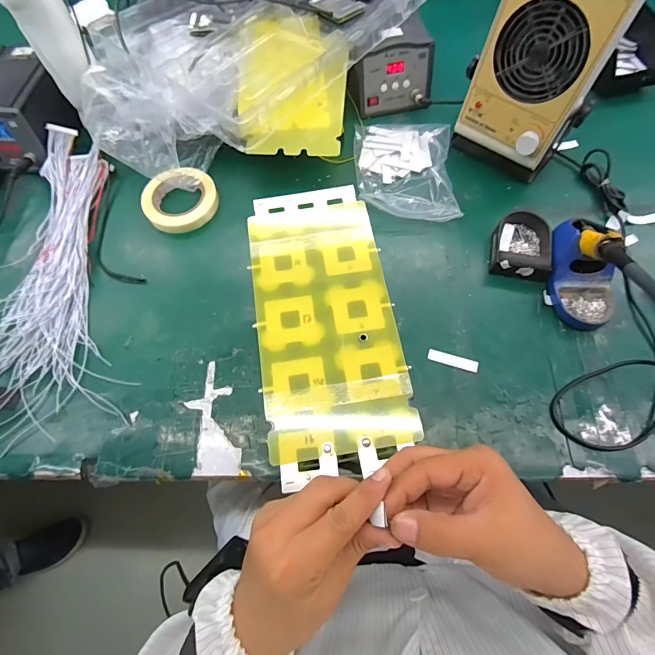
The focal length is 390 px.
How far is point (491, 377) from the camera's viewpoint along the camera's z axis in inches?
19.92

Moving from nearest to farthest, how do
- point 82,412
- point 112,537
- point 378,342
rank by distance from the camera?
point 378,342 → point 82,412 → point 112,537

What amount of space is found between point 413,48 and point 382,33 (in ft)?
0.181

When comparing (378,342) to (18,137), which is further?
(18,137)

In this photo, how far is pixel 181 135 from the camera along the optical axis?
1.885 ft

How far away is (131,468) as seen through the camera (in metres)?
0.473

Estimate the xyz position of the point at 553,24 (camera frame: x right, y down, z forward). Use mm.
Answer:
(268, -359, 462)

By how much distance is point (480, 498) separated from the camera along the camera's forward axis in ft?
0.812

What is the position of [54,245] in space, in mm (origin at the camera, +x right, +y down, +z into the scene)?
(-410, -123, 585)

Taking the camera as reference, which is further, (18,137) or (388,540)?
(18,137)

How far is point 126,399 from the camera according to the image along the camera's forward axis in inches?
20.12

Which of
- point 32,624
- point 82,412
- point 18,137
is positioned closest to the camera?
point 82,412

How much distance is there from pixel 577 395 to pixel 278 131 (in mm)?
542

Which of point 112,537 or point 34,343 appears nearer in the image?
point 34,343

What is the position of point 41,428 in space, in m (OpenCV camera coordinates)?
(-0.364, 0.129, 0.496)

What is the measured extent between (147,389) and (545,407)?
20.17 inches

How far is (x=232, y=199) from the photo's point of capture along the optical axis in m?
0.640

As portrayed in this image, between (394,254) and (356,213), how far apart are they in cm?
15.7

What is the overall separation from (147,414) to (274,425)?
0.770 ft

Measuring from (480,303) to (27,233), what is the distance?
0.705m

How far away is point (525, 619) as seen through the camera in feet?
1.031

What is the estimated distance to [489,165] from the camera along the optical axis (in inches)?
25.04

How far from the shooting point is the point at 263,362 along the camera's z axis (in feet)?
1.236
